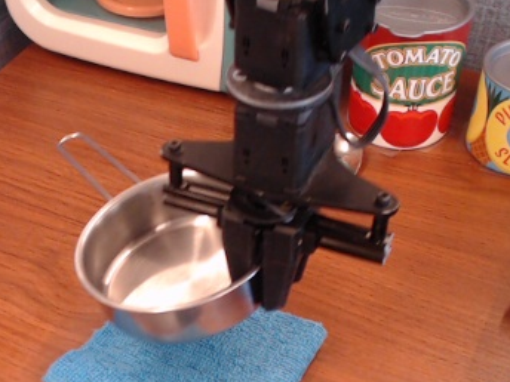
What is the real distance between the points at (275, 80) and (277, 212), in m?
0.068
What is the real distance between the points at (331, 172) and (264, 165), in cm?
3.2
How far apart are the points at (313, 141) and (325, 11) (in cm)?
6.5
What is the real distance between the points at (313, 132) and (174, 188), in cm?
7.2
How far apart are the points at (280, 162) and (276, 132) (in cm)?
1.3
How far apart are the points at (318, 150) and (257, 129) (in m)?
0.034
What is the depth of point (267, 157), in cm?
35.1
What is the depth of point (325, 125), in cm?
36.4
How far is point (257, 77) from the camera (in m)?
0.330
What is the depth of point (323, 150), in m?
0.374
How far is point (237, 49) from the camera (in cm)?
32.7
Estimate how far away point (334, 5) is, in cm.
30.0
